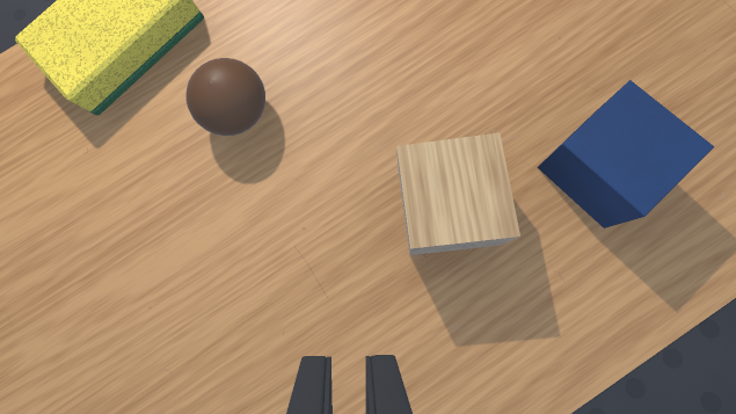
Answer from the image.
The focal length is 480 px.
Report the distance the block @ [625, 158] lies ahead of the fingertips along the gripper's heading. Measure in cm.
approx. 9.3 cm

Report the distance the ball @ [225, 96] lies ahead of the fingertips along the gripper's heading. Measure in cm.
approx. 13.2 cm

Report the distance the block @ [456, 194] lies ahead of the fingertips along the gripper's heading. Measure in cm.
approx. 9.1 cm

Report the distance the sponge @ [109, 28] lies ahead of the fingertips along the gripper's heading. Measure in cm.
approx. 17.1 cm

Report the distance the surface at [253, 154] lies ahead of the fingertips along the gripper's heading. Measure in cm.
approx. 15.5 cm

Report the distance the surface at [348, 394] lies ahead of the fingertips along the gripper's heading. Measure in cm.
approx. 9.3 cm

